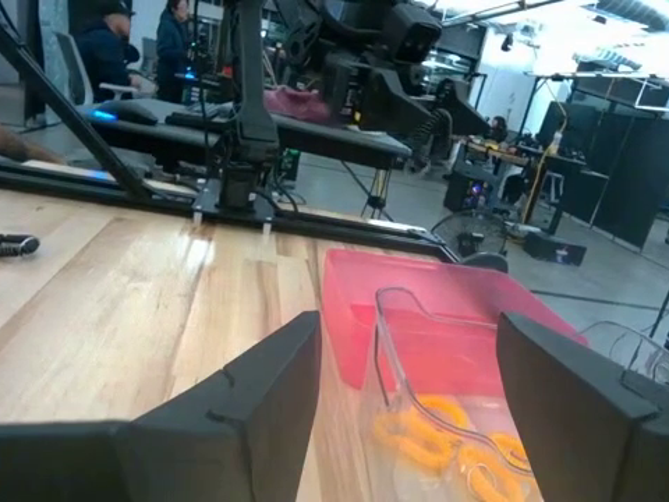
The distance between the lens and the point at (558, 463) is 7.7cm.
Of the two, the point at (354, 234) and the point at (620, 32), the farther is the point at (620, 32).
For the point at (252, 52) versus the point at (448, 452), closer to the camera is the point at (448, 452).
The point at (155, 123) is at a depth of 105.5cm.
